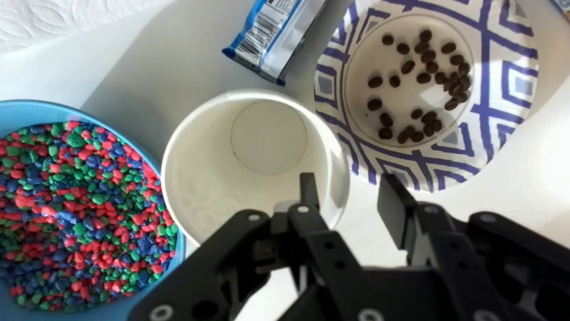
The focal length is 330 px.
Please tell me the depth of the point at <412, 135> as seen from the camera. (Unit: millimetres) No need to be exact.
259 mm

Please tell me the depth of the point at <514, 44> as seen from the camera. (Unit: millimetres) No need to be exact.
215 mm

Please tell me the depth of the cup at <250, 167> as seen from the camera. (Unit: millimetres) No need to be exact.
266 mm

Please tell me the depth of the patterned bowl at <490, 89> as seen from the camera. (Unit: millimetres) No need to be exact.
239 mm

